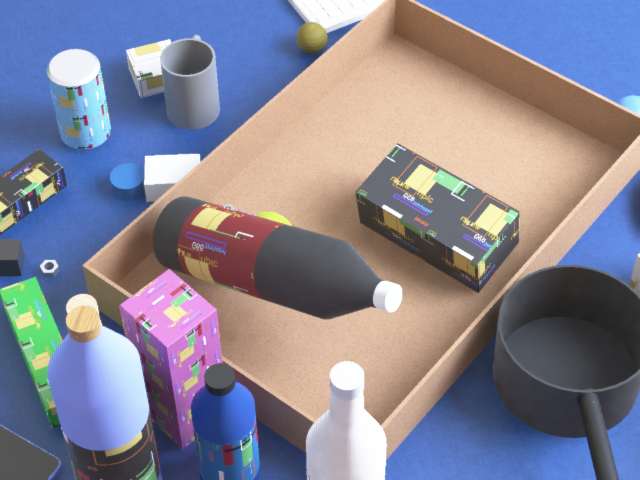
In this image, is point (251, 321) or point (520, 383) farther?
point (251, 321)

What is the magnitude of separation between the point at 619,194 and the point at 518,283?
28.0 cm

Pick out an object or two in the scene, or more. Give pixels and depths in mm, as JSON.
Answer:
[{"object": "ball", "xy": [311, 37], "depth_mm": 1909}, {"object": "cylinder", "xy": [127, 182], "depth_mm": 1763}]

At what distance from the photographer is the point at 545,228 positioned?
1.74 metres

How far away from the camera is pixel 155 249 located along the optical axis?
1630 mm

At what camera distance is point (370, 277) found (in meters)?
1.49

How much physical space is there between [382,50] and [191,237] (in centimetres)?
49.1

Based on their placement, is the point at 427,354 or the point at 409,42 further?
the point at 409,42

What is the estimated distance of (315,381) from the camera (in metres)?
1.60

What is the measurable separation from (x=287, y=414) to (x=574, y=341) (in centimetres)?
35.6

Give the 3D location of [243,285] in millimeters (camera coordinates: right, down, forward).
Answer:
(-84, 50, 1559)

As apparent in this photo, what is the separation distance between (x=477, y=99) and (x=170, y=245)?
0.50m

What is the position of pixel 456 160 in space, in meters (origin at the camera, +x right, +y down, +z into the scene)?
(0.175, -0.102, 1.810)

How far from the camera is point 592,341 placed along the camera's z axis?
1629 mm

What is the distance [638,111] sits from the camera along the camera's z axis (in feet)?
5.88

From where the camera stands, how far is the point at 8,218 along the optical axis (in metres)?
1.73

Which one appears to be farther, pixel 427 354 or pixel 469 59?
pixel 469 59

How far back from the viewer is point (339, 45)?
1.85 metres
